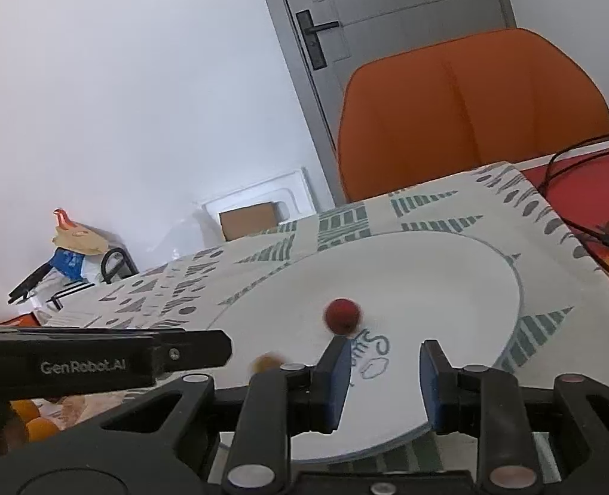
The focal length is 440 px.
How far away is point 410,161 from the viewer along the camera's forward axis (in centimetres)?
71.7

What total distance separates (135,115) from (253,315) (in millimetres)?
1701

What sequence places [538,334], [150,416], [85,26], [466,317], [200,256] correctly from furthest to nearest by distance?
[85,26] > [200,256] > [466,317] > [538,334] > [150,416]

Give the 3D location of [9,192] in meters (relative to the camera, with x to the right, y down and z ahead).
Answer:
(-1.574, -0.275, 1.963)

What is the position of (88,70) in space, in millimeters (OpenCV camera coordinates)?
(-980, -753, 1690)

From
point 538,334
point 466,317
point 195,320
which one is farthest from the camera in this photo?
point 195,320

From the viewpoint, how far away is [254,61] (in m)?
1.620

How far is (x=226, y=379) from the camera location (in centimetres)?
27.6

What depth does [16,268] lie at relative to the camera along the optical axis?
2148 mm

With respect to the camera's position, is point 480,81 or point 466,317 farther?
point 480,81

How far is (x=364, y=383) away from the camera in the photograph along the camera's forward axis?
0.249 m

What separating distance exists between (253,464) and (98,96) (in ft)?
6.641

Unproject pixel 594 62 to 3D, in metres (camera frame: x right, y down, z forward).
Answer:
(0.771, -0.515, 0.953)

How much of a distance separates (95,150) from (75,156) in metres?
0.124

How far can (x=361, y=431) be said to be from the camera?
0.212 m

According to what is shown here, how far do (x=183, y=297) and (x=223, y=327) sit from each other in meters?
0.182

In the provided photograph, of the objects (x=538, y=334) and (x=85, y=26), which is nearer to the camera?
(x=538, y=334)

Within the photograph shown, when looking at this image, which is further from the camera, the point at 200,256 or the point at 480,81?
the point at 480,81

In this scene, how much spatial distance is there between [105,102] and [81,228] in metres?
0.584

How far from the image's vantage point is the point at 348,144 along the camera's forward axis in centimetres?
71.1

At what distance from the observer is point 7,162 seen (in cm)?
189.9

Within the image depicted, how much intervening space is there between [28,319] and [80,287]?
0.575 meters

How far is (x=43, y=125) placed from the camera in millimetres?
1810
